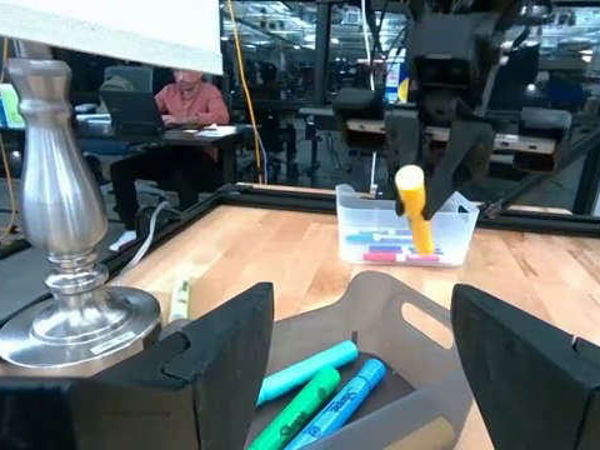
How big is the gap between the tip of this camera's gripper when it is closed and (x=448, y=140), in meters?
0.24

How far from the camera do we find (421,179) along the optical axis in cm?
28.7

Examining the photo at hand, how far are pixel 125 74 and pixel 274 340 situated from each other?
3.24 metres

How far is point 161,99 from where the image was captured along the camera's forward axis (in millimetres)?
2471

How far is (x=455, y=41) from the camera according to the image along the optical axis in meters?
0.29

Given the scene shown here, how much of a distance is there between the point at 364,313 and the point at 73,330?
0.24 meters

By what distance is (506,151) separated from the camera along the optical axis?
0.33 meters

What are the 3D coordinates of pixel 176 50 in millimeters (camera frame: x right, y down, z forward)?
(-76, -108, 256)

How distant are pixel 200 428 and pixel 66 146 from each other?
0.30 m

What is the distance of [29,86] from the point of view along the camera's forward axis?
0.28 meters

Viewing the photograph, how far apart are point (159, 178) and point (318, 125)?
1620 millimetres

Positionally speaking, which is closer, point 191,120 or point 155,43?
point 155,43

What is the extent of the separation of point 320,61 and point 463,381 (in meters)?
1.20

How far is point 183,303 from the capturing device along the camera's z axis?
0.42 metres

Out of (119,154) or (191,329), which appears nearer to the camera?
(191,329)

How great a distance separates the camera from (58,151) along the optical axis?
300 millimetres

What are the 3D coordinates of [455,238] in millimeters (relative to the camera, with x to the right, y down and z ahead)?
(206, 17, 522)

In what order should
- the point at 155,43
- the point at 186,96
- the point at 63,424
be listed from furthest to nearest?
the point at 186,96
the point at 155,43
the point at 63,424

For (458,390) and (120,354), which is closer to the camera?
(458,390)

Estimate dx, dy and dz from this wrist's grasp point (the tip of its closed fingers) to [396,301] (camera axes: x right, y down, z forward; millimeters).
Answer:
(67, 46, 236)

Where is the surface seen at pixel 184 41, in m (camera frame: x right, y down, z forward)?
(-0.074, -0.118, 0.265)

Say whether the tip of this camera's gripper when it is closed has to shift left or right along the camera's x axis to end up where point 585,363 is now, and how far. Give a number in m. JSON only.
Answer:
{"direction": "right", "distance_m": 0.029}

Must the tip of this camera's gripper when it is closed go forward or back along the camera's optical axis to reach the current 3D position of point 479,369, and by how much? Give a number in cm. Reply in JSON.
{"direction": "back", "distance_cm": 2.1}

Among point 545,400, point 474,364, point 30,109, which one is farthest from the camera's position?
point 30,109

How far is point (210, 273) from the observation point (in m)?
0.52

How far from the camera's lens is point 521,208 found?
0.73 metres

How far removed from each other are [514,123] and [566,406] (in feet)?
1.00
